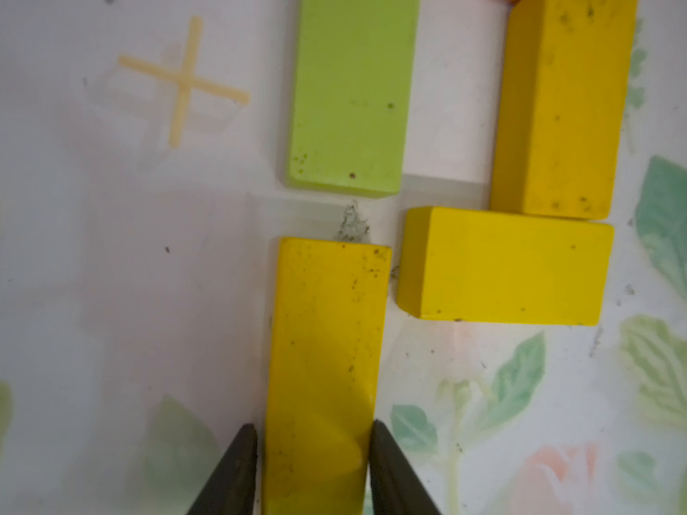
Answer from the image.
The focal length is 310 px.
**Question:** Looking at the image, is the crosswise yellow block @ (506, 267) situated on the gripper's left or right?
(1) left
(2) right
**Answer:** 2

**Question:** The gripper should point straight at the green block @ (350, 96). How far must it move in each in-plane direction?
(1) right by 0.8 cm, down by 8.9 cm
(2) right by 0.8 cm, up by 8.9 cm
**Answer:** 2

**Question:** Which horizontal and vertical shift centers the end effector on the upright yellow block @ (558, 105)?
(1) right by 6.8 cm, up by 8.7 cm
(2) left by 6.8 cm, up by 8.7 cm
(3) left by 6.8 cm, down by 8.7 cm
(4) right by 6.8 cm, down by 8.7 cm
**Answer:** 1

**Question:** Tell me whether the jaws would still fall short of the crosswise yellow block @ (506, 267) once pushed 0.7 cm along their axis.
(1) Yes
(2) No
**Answer:** 1

**Question:** Would the hand remain short of the green block @ (350, 96) following a 6 cm forward move along its axis?
(1) Yes
(2) No
**Answer:** 2

**Question:** Could you tell me the side and height adjustment to line the gripper up with the long yellow block @ (326, 363)?
(1) right by 0.3 cm, down by 2.9 cm
(2) right by 0.3 cm, up by 2.9 cm
**Answer:** 2

